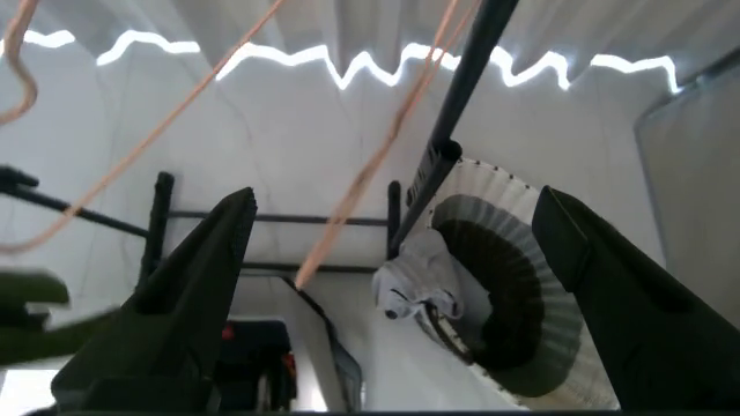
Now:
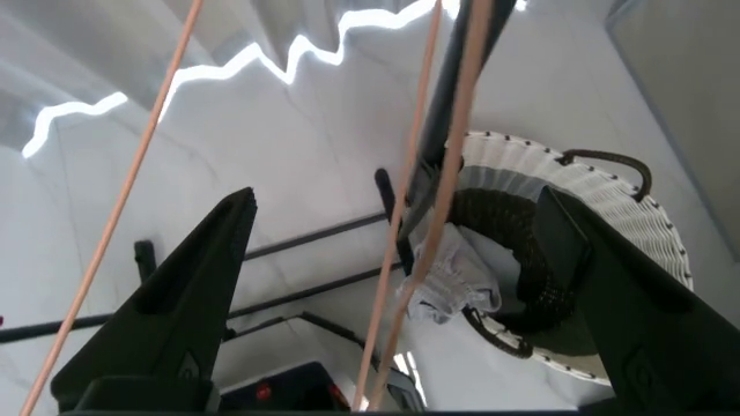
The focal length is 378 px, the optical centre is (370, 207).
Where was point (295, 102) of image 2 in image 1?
[343, 105]
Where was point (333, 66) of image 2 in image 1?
[386, 86]
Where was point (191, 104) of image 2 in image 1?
[253, 75]
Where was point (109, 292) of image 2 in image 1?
[120, 208]
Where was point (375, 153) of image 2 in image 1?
[396, 167]
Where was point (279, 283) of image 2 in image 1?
[272, 250]
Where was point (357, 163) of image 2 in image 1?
[378, 170]
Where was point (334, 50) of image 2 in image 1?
[392, 72]
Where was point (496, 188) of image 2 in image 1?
[491, 229]
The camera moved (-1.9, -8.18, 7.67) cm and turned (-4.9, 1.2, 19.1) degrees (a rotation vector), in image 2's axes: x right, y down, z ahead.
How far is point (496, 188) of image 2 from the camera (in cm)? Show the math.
Match in image 1: (491, 229)
Lens distortion: small
With the camera's turn undone = (491, 229) rotated by (4.9, -1.2, -19.1) degrees = (478, 158)
Parallax in y = 158 − 188 = -30 px
Pixels from centre = 158 − 207 = -49 px
Depth = (focal length × move down − pixels from centre × move ahead) ÷ parallax = (378 × (-8.18) − (-49) × 7.67) ÷ (-30) = (-3092.04 − (-375.83)) ÷ (-30) = -2716.21 ÷ (-30) = 90.5 cm
